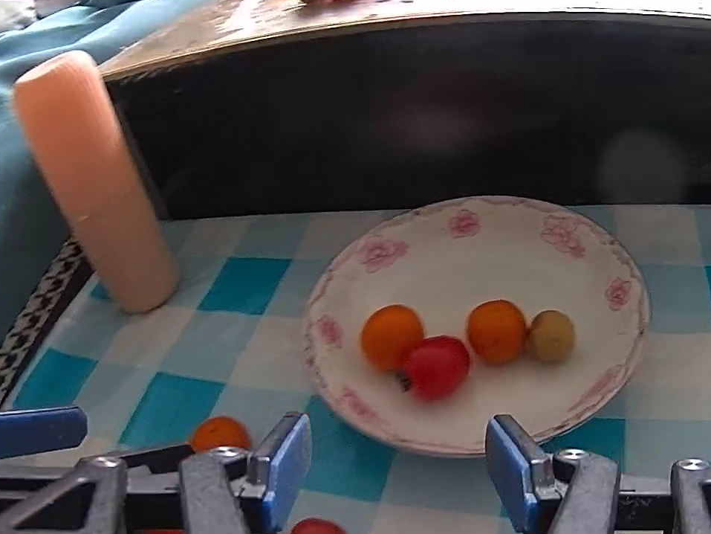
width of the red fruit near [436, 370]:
3 cm
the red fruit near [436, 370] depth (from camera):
26 cm
